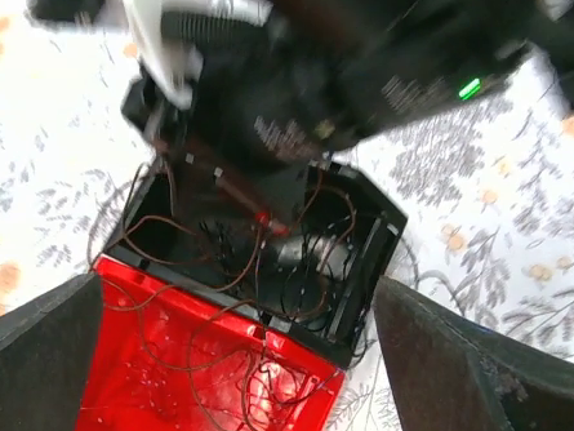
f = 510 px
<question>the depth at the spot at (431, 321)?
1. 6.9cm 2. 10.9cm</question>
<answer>2</answer>
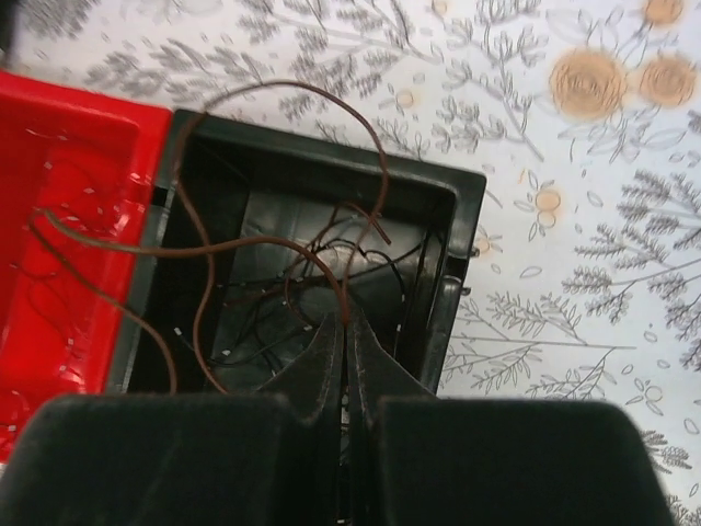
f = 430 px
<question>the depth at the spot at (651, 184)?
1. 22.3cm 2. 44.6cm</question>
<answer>1</answer>
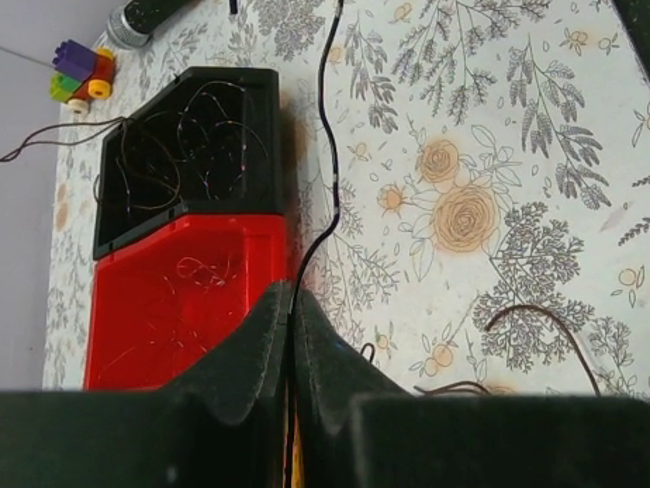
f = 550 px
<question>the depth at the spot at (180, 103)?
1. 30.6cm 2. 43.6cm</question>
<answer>2</answer>
